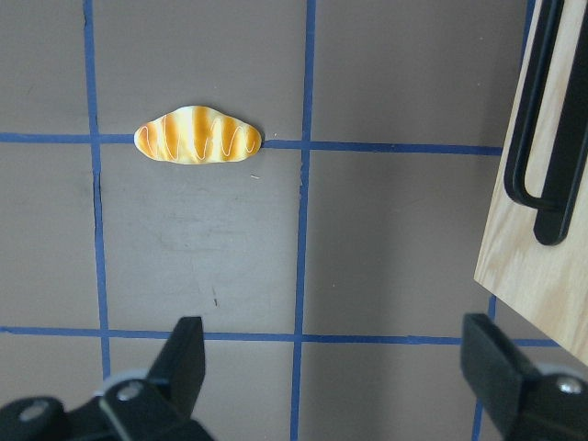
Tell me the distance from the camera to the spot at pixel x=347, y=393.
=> 54.7 cm.
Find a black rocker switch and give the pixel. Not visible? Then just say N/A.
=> N/A
